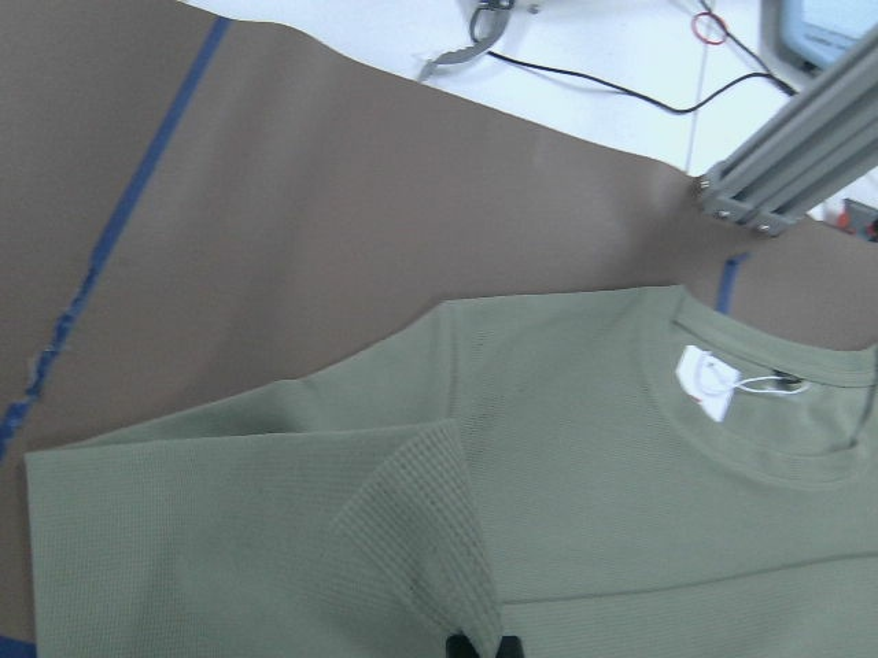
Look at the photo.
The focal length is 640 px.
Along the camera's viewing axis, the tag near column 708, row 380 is 38.5 cm out.
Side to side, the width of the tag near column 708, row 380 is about 3.7 cm.
